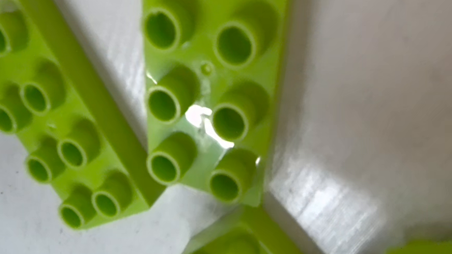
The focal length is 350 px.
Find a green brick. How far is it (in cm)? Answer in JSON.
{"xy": [19, 50], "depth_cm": 8.7}
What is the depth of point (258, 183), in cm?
8.5
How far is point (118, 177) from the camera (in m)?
0.098
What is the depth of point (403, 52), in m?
0.074
